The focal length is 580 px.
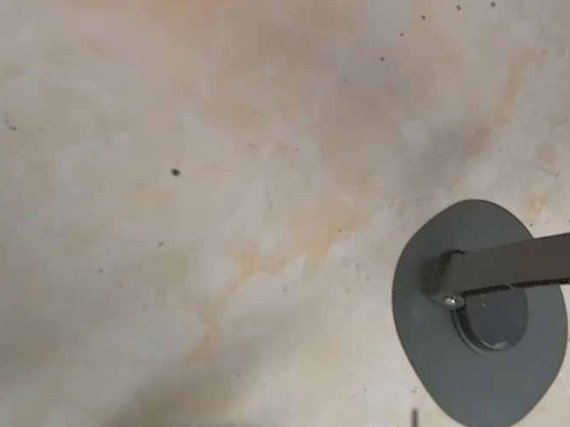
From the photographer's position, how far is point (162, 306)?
190 millimetres

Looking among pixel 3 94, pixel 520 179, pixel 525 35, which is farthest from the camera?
pixel 525 35

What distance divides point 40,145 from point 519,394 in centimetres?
18.9

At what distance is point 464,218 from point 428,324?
0.149 ft

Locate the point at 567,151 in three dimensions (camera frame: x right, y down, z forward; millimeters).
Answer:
(140, -28, 263)

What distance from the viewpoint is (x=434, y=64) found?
0.25 m

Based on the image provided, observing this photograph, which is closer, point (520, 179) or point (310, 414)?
point (310, 414)

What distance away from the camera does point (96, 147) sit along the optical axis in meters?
0.19

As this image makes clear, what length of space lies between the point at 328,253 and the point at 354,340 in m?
0.03

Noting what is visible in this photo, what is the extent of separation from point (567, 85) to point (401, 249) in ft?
0.44

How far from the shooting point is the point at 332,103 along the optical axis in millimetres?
225

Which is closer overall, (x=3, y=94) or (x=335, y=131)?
(x=3, y=94)

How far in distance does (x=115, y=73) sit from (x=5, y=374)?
0.09 metres

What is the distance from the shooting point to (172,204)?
0.648 feet

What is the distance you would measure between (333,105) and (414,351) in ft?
0.30

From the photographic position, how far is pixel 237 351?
0.19 metres

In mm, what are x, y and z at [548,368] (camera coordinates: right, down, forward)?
(110, 61, 230)

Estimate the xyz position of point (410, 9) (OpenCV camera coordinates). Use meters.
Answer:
(0.058, -0.085, 0.249)

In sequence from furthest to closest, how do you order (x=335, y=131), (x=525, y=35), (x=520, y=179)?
(x=525, y=35)
(x=520, y=179)
(x=335, y=131)

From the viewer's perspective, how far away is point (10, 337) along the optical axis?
17.7cm

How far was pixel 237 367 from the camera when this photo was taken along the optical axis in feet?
0.63

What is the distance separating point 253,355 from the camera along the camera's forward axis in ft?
0.64

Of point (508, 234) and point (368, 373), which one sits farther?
point (508, 234)
